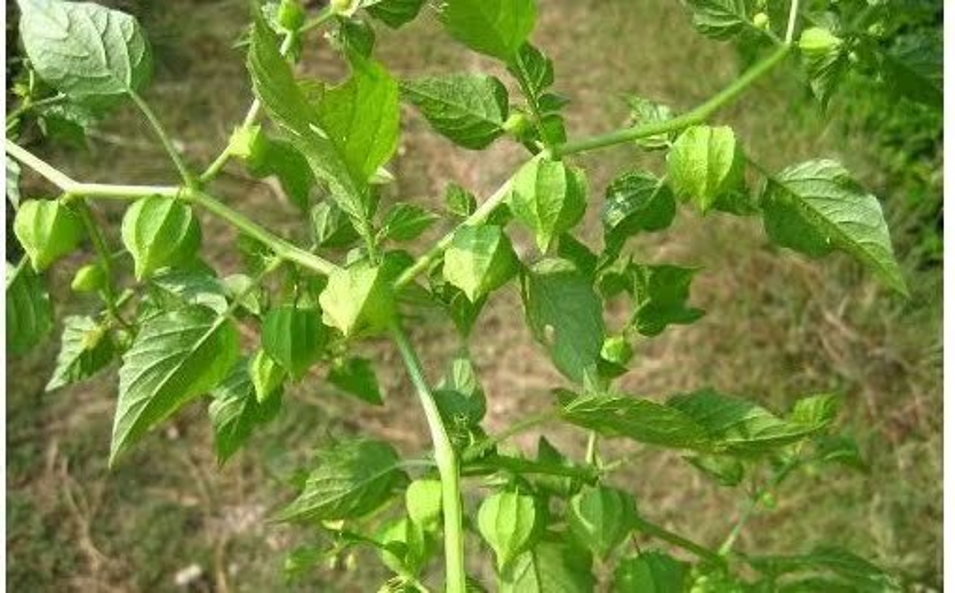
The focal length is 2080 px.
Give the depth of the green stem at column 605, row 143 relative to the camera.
About 24.3 in.
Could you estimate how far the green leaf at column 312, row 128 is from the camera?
About 23.0 in.
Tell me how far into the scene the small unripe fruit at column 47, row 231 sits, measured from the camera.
About 26.3 in.
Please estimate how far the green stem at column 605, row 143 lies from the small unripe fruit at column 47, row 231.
About 7.3 in.
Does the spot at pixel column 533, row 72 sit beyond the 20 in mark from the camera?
Yes.
